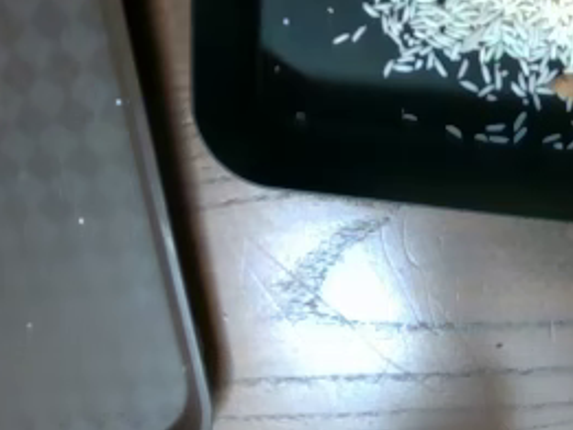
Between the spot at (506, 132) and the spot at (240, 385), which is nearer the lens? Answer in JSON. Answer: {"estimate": "spot at (506, 132)"}
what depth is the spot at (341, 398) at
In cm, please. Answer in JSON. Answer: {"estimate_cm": 29.6}
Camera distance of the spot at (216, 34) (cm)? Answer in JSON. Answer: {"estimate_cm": 21.8}
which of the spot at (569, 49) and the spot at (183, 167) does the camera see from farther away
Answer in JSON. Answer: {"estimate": "spot at (183, 167)"}
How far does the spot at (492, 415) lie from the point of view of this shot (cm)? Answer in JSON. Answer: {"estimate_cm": 28.4}
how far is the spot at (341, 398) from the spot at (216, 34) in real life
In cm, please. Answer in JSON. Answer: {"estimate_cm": 15.8}
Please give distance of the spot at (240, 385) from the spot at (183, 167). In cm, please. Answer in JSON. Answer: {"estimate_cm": 9.7}
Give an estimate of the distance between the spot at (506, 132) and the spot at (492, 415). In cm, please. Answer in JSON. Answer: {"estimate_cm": 11.9}
